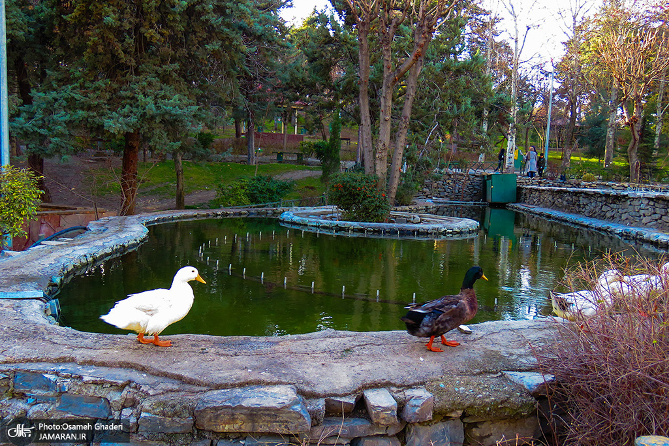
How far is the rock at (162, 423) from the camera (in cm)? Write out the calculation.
Opposite edges: (138, 421), (193, 425)
Real size ≈ 38.0 cm
Size in the image = √((193 - 138)² + (425 - 421)²) = 55 px
Focal length ≈ 480 px
Depth = focal length · real size / size in the image = 480 · 38.0 / 55 = 331.6 cm
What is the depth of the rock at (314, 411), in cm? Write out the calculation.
Opposite edges: (314, 398), (314, 425)
Real size ≈ 19.6 cm
Size in the image = 425 - 398 = 27 px
Depth = focal length · real size / size in the image = 480 · 19.6 / 27 = 348.4 cm
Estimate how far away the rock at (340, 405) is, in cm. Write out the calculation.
Opposite edges: (325, 402), (359, 398)
Real size ≈ 25.3 cm
Size in the image = √((359 - 325)² + (402 - 398)²) = 34 px
Depth = focal length · real size / size in the image = 480 · 25.3 / 34 = 357.2 cm
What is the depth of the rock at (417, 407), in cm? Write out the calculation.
Opposite edges: (417, 388), (417, 422)
Real size ≈ 24.8 cm
Size in the image = 422 - 388 = 34 px
Depth = focal length · real size / size in the image = 480 · 24.8 / 34 = 350.1 cm
